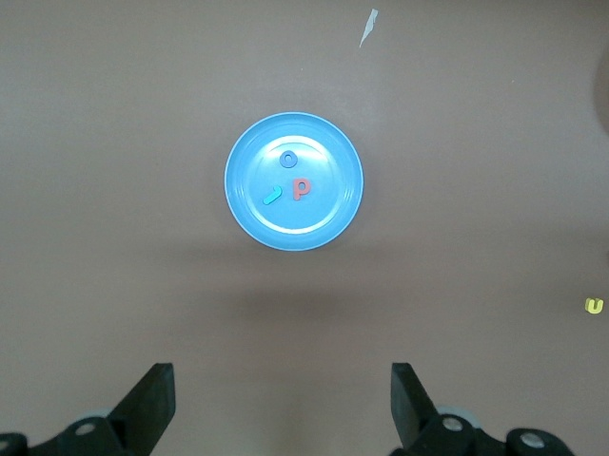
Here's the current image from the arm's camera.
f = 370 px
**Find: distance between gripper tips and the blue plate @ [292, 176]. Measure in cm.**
40.3 cm.

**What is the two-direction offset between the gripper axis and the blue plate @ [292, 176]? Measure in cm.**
1.2 cm left, 11.1 cm up.

